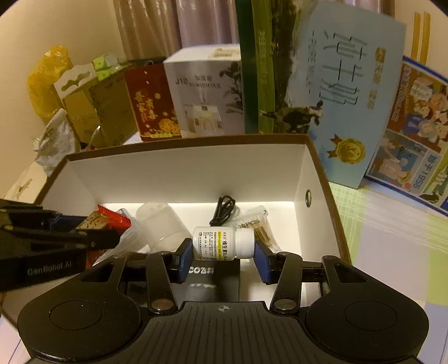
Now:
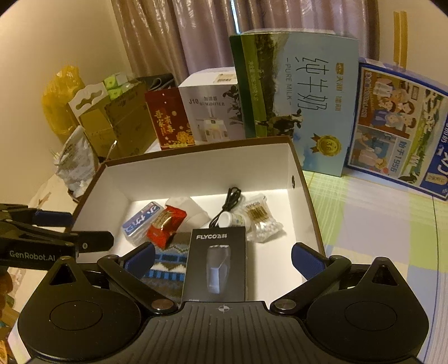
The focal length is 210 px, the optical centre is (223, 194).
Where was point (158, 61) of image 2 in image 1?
[152, 44]
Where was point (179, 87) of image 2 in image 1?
[164, 62]
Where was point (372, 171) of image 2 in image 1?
[392, 185]
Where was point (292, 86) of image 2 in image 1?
[315, 68]
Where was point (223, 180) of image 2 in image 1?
[213, 185]
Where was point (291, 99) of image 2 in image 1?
[311, 86]
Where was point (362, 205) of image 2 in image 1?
[382, 228]
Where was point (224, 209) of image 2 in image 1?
[212, 225]
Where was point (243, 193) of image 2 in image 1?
[237, 204]
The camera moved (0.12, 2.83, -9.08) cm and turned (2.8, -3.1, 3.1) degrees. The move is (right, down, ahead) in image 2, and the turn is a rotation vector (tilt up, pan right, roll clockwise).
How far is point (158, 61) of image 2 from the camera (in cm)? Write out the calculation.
Same point in image 1: (152, 44)
Lens distortion: too large to triangulate
Depth ≈ 138.9 cm
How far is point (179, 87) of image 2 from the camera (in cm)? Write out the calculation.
Same point in image 1: (164, 62)
Lens distortion: too large to triangulate
Depth ≈ 38.1 cm
